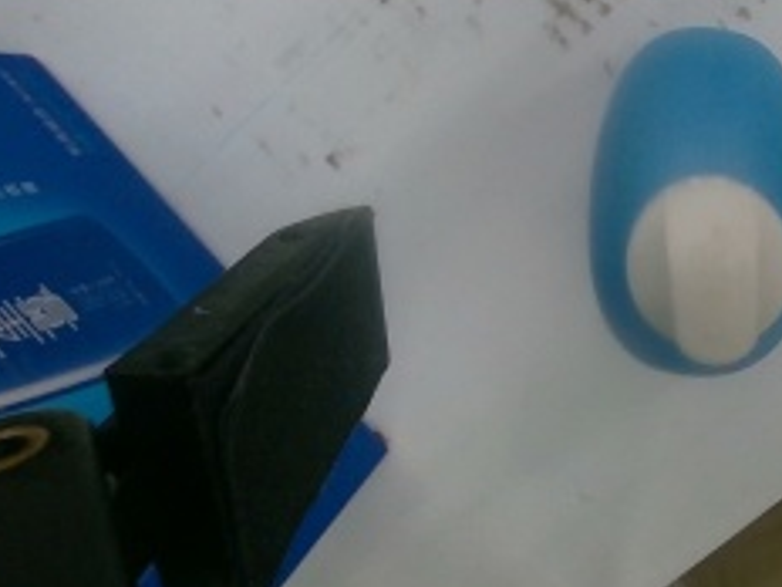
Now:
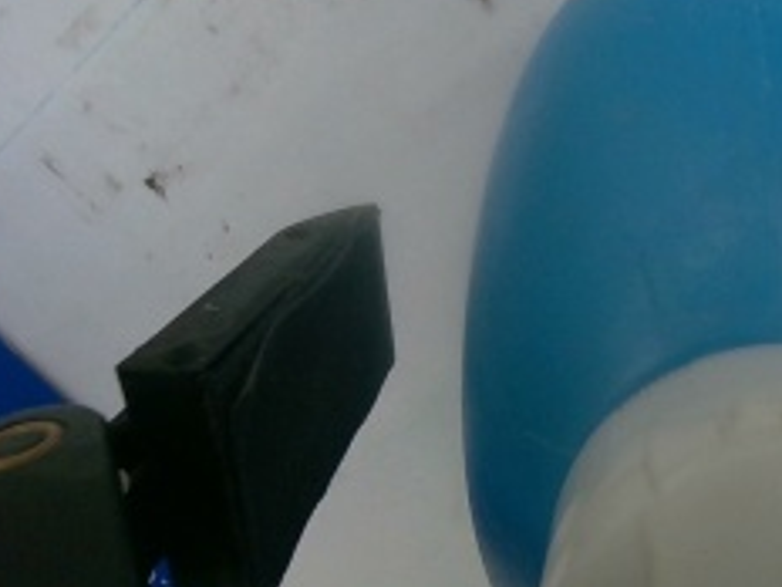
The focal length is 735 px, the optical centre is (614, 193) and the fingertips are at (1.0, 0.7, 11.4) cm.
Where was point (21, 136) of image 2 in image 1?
[247, 126]
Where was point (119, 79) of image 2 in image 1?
[314, 89]
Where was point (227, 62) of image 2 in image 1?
[387, 79]
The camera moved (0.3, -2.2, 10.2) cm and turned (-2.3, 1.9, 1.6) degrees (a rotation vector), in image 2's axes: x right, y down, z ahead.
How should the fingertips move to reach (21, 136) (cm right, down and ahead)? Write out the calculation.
Match in image 1: (247, 126)
Lens distortion: small
With the camera's turn undone = (247, 126) rotated by (2.3, -1.9, -1.6) degrees = (212, 106)
Parallax in x = 212 - 21 = 191 px
Pixels from centre = 212 - 614 = -402 px
Depth = (focal length * move right - pixels from centre * move ahead) / parallax = (735 * 0.3 - (-402) * 10.2) / 191 = (220.5 - (-4100.4)) / 191 = 4320.9 / 191 = 22.6 cm
Right of the camera ≈ -18.5 cm
Down from the camera ≈ -1.8 cm
From the fingertips = (right, down, depth) - fingertips = (-18.5, -1.8, 22.6) - (1.0, 0.7, 11.4) = (-19.5, -2.5, 11.2) cm
If I closed now, would that point be between the fingertips? no
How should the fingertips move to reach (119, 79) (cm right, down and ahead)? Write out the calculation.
Match in image 1: (314, 89)
Lens distortion: small
With the camera's turn undone = (314, 89) rotated by (2.3, -1.9, -1.6) degrees = (280, 66)
Parallax in x = 280 - 119 = 161 px
Pixels from centre = 280 - 614 = -334 px
Depth = (focal length * move right - pixels from centre * move ahead) / parallax = (735 * 0.3 - (-334) * 10.2) / 161 = (220.5 - (-3406.8)) / 161 = 3627.3 / 161 = 22.5 cm
Right of the camera = (x - centre x) * depth / focal length = (119 - 614) * 22.5 / 735 = -15.2 cm
Down from the camera = (y - centre y) * depth / focal length = (79 - 193) * 22.5 / 735 = -3.5 cm
From the fingertips = (right, down, depth) - fingertips = (-15.2, -3.5, 22.5) - (1.0, 0.7, 11.4) = (-16.2, -4.2, 11.1) cm
If I closed now, would that point be between the fingertips? no
